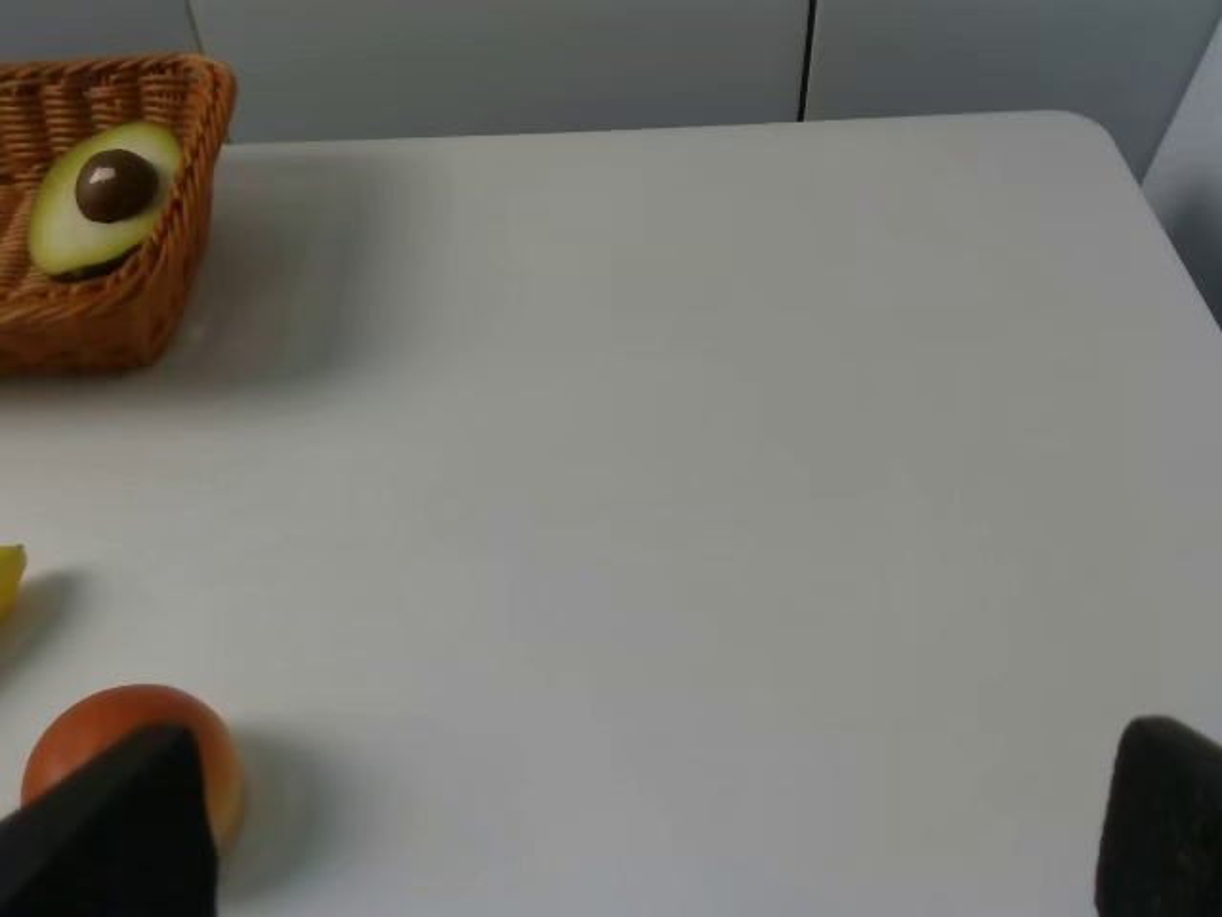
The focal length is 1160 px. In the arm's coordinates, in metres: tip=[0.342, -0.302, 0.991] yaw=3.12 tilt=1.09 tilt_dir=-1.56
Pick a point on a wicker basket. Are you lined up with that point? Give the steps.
Wicker basket: at (107, 323)
Where the gripper would land, going straight down: below the picture
Gap right in the picture ≈ -0.211 m
Gap up in the picture ≈ 0.302 m
Picture right, in the arm's axes = (cos(yaw), sin(yaw)) = (cos(3.12), sin(3.12)) = (-1.000, 0.022)
Picture up, in the arm's axes = (-sin(yaw), cos(yaw)) = (-0.022, -1.000)
Move = gap right × picture right + gap up × picture up = -0.211 × (-1.000, 0.022) + 0.302 × (-0.022, -1.000) = (0.204, -0.307) m
Target = tip + move = (0.342, -0.302) + (0.204, -0.307) = (0.546, -0.609) m
Distance to move = √(0.204² + (-0.307)²) = 0.369 m
Lined up (within 0.02 m)? 0.369 ≥ 0.02, so no
